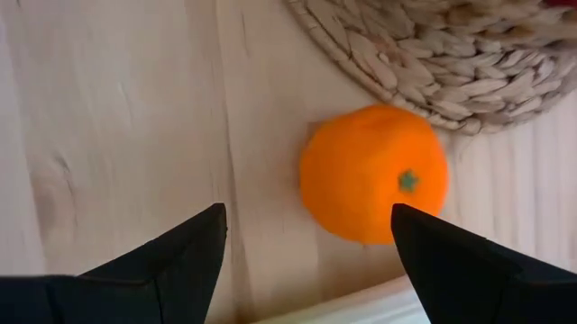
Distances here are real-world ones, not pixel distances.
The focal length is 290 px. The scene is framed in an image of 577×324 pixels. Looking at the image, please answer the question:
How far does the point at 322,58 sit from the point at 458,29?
0.308ft

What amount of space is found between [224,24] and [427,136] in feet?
0.392

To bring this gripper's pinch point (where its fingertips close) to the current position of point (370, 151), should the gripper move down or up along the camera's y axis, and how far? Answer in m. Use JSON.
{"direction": "up", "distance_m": 0.024}

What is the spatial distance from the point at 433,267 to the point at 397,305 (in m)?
0.092

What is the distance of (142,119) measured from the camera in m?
0.146

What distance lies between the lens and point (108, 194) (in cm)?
14.1

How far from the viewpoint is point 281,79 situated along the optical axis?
0.555 feet

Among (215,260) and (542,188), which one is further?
(542,188)

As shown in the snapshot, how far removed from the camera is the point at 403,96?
0.188m

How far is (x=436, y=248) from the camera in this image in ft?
0.265

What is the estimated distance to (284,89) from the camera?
17.0cm

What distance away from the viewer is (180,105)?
15.1cm

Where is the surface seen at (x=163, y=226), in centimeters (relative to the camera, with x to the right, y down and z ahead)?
(-6.3, 3.2, 15.0)

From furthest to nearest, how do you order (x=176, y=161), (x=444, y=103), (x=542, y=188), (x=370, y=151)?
(x=542, y=188) > (x=444, y=103) > (x=176, y=161) > (x=370, y=151)

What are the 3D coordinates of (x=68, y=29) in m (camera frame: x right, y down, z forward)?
(-0.101, -0.062, 0.134)

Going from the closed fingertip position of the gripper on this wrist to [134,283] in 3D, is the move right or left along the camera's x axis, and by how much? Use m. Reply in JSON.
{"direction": "left", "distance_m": 0.038}

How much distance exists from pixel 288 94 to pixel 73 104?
0.352ft

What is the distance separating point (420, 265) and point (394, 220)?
2.1cm

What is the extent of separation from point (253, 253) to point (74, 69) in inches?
5.03

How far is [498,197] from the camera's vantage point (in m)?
0.233

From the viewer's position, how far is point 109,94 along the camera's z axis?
0.140m

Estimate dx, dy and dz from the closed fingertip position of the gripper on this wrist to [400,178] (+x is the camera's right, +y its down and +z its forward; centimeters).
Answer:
(4.0, -1.2, 2.2)

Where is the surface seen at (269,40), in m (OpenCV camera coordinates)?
(-0.010, -0.070, 0.166)

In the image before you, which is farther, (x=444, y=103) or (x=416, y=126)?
(x=444, y=103)

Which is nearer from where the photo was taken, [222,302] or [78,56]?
[78,56]

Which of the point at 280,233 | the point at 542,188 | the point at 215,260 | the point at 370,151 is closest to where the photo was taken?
the point at 215,260

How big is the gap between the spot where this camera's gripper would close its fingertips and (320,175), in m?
0.035
